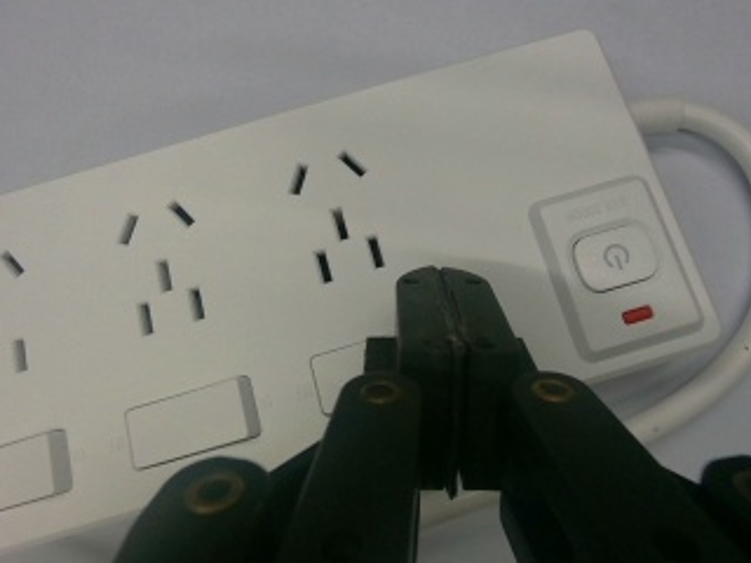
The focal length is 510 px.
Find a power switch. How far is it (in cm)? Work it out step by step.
Location: (613, 252)
Opposite edges: (579, 268), (653, 247)
Span in the image = √((653 - 579)² + (268 - 247)²) = 77 px
Real span ≈ 1.7 cm
Depth = focal length × real span / span in the image = 510 × 1.7 / 77 = 11.3 cm
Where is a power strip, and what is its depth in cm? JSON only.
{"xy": [146, 301], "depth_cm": 12.1}
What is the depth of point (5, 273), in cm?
12.6
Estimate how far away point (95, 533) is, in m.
0.123
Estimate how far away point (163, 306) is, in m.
0.121
